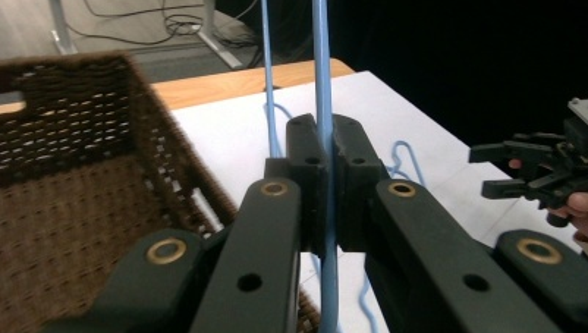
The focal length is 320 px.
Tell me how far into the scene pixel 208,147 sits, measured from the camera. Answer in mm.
around 420 mm

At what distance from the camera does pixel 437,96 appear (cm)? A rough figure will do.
around 125 cm

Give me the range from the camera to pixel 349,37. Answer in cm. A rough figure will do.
around 155 cm

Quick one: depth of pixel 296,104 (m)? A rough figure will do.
around 0.55 m

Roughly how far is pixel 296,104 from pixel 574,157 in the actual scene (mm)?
around 379 mm

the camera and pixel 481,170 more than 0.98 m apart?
no

